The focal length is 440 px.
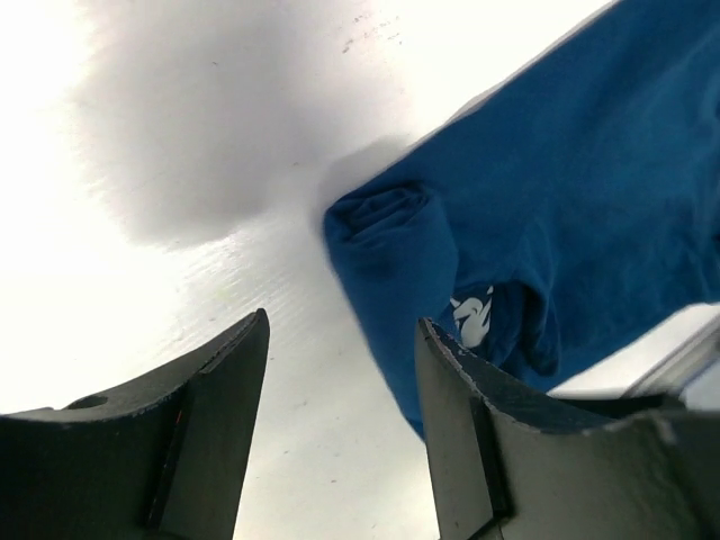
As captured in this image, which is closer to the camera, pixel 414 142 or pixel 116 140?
pixel 116 140

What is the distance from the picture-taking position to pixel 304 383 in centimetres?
23.4

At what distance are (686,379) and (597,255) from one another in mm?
279

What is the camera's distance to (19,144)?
0.451 ft

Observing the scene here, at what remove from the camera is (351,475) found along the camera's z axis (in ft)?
0.947

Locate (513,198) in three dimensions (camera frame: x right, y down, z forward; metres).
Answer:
(0.080, -0.038, 0.226)

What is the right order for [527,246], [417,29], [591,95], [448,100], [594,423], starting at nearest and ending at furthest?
[594,423] → [417,29] → [448,100] → [591,95] → [527,246]

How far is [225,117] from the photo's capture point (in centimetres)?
15.9

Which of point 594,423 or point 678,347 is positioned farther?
point 678,347

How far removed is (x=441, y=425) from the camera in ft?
0.344

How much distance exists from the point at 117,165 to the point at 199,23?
0.182 ft

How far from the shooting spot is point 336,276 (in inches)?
8.22

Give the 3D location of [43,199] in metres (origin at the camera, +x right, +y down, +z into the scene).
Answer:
(-0.106, -0.025, 0.147)

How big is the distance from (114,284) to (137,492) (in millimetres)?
124

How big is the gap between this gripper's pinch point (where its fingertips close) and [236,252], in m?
0.063

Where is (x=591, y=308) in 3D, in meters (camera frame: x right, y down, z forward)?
(0.159, 0.025, 0.299)

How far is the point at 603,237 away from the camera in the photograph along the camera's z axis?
27.8 cm

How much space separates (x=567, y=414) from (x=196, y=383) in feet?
0.224

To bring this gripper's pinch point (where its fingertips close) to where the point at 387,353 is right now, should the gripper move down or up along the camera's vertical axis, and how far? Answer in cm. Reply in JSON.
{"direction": "down", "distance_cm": 2.3}

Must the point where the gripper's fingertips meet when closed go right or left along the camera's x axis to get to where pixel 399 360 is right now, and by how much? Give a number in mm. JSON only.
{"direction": "right", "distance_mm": 27}

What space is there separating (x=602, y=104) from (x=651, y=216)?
10.8cm

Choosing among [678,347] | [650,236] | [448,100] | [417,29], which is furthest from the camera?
[678,347]

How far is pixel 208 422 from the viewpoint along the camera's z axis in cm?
9.3

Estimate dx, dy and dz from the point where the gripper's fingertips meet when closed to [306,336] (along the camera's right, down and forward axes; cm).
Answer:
(-2.0, 1.4, 7.2)

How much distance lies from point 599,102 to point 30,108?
9.50 inches

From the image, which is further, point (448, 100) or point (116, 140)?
point (448, 100)

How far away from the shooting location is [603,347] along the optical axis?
324 millimetres
